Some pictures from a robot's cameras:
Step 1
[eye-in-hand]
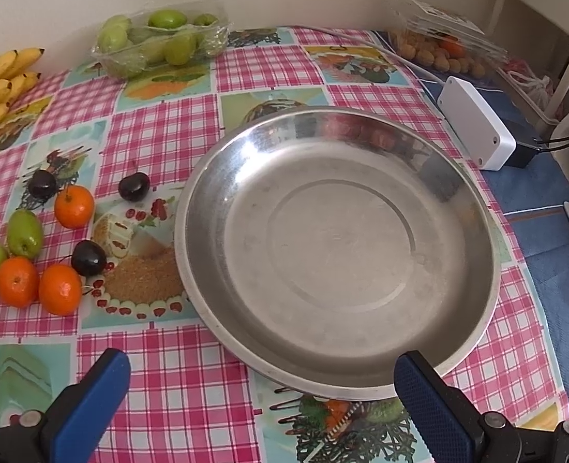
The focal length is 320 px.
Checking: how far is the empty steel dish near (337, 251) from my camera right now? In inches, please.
Estimated at 9.1 in.
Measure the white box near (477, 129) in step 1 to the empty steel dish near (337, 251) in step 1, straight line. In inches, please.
That's roughly 8.6 in.
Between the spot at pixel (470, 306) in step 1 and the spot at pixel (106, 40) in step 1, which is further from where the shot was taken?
The spot at pixel (106, 40) in step 1 sits farther back.
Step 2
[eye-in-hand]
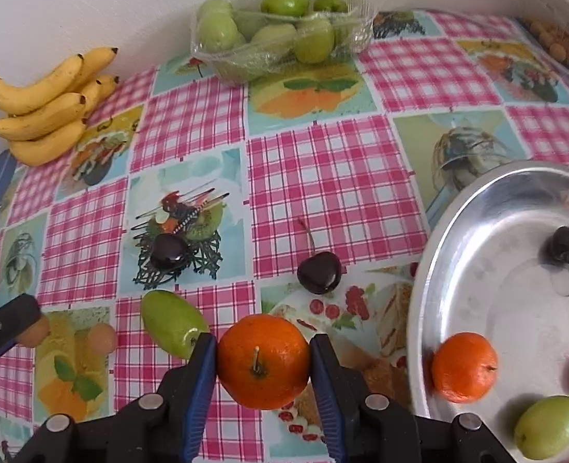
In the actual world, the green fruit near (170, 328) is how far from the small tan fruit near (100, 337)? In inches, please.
That's roughly 3.0 in.
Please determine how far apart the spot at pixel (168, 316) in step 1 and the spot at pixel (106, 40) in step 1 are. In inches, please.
~14.3 in
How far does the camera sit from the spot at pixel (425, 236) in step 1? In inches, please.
Roughly 9.5 in from the viewpoint.
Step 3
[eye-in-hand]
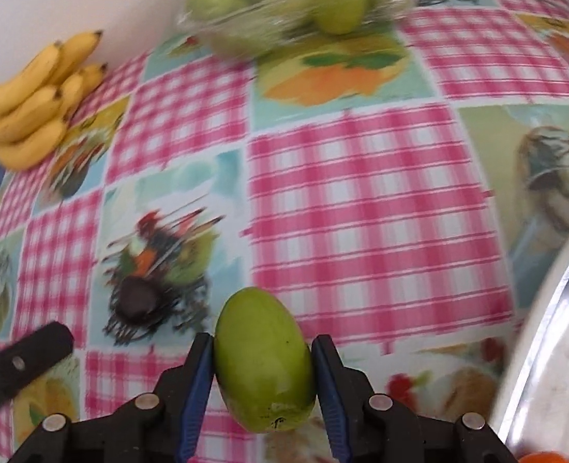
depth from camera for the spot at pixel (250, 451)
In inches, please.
Looks like 4.8 in.
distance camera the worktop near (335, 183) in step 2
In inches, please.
I'd say 9.3 in.
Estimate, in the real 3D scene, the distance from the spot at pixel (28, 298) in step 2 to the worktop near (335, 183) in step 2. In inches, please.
Looks like 8.8 in.
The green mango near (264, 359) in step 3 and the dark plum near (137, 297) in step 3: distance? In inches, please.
It comes to 3.4 in.
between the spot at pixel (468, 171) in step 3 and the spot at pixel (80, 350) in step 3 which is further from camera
It would be the spot at pixel (80, 350) in step 3.
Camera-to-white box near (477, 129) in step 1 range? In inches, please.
Around 11.2 in.
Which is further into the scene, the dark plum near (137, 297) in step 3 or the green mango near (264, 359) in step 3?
My answer is the dark plum.
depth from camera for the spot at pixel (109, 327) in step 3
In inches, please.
Roughly 6.8 in from the viewpoint.
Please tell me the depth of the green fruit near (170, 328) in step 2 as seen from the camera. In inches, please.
Depth: 7.1 in.
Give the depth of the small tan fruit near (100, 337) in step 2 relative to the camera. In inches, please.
The small tan fruit near (100, 337) in step 2 sits about 8.0 in away.
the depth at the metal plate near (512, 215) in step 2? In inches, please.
7.4 in or so.
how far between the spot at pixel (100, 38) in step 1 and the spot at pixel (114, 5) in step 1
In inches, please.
Around 4.3 in.
